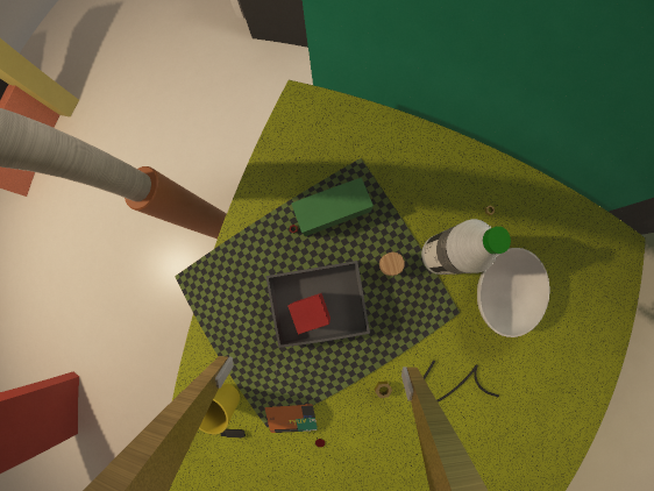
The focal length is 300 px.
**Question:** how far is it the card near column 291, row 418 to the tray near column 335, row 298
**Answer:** 0.231 m.

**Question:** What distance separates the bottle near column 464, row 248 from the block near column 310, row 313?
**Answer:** 0.226 m.

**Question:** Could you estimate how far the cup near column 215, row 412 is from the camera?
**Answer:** 0.435 m.

